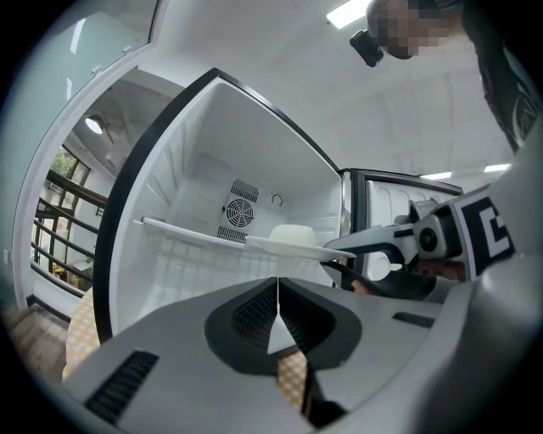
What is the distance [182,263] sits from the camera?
0.870ft

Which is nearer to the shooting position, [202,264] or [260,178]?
[202,264]

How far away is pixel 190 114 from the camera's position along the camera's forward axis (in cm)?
12.5

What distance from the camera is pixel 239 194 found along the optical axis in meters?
0.372

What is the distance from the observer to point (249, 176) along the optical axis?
39.3cm

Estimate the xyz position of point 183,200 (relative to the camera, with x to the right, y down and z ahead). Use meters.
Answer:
(-0.222, -0.040, 0.278)

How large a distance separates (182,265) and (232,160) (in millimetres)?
310

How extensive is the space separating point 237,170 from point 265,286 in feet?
1.173

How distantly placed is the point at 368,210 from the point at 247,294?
0.317m

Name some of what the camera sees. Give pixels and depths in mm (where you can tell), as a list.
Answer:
- fan [237, 213]: 362 mm
- wire shelf [182, 234]
- plate [288, 246]

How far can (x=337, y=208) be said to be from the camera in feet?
1.046

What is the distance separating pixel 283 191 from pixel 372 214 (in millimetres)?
289

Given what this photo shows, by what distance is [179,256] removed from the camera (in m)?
0.263

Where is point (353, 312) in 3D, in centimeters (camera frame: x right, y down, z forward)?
(4.2, 5.1, 5.2)

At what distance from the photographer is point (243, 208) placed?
37.3cm

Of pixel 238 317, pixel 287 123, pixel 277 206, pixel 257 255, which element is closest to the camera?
pixel 238 317

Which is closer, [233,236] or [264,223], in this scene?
[233,236]

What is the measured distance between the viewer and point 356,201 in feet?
0.932
